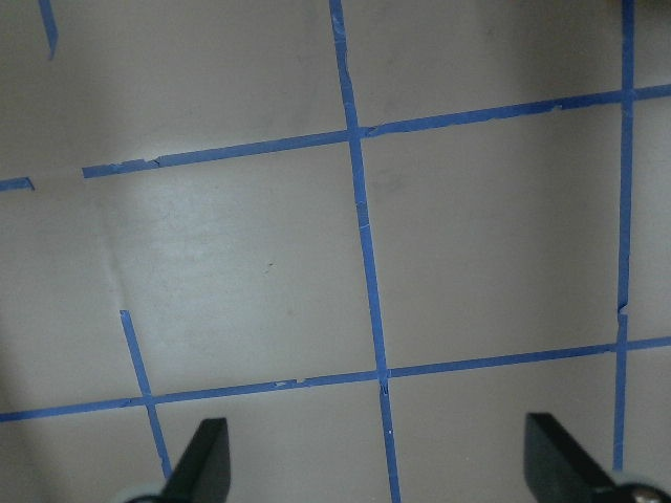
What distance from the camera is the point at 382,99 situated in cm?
41.9

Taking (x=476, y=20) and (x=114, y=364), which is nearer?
(x=476, y=20)

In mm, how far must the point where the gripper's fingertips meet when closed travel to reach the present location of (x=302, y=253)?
308

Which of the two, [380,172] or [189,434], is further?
[189,434]

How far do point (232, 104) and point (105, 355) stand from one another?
28.4cm

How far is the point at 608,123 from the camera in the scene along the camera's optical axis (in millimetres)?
420

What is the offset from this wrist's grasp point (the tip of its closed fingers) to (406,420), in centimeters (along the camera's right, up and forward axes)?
(5.9, -11.8, 34.7)

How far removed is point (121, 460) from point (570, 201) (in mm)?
531

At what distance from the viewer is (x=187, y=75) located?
0.418 metres

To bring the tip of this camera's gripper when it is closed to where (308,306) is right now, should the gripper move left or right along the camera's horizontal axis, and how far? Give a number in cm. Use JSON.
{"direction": "left", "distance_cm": 4.0}

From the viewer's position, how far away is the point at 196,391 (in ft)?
1.651

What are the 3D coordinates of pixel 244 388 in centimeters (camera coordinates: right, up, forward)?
(-9.5, -14.1, 50.1)

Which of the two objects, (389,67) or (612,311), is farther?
(612,311)

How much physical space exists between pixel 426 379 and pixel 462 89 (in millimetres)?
280

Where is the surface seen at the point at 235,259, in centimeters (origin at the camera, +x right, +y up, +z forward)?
(-9.7, -0.7, 46.3)

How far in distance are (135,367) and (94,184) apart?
18.7cm

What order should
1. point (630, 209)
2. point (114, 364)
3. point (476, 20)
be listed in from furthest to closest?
point (114, 364) → point (630, 209) → point (476, 20)

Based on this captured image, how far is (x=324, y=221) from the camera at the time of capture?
0.450 meters

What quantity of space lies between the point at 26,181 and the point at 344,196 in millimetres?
293

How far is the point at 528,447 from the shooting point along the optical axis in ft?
0.466

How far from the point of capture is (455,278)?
1.518 ft

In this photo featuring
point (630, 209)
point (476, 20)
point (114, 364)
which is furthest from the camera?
point (114, 364)

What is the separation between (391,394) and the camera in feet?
1.637

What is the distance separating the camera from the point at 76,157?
440 mm

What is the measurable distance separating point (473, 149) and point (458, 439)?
29.9 cm

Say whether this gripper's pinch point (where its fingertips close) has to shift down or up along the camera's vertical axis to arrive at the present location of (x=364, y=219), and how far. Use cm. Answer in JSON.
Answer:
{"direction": "up", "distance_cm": 8.7}

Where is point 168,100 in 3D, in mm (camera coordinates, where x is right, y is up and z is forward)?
(-147, 132, 424)
